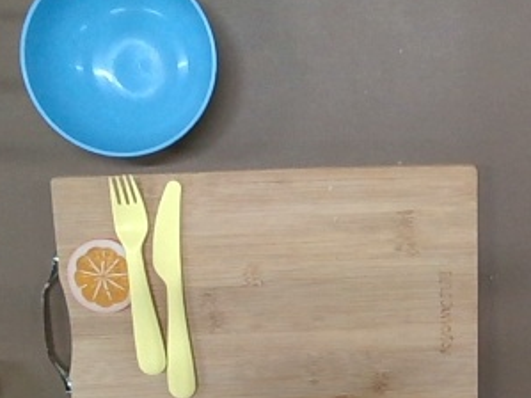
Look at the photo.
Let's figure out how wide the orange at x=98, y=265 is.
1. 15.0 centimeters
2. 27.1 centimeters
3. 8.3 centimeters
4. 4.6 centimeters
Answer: 4
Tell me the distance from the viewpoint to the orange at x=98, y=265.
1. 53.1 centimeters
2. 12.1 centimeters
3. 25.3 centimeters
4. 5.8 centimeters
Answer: 1
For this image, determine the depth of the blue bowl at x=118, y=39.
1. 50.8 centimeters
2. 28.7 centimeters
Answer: 1
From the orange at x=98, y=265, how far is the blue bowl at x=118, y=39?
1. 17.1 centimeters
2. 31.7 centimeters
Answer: 1
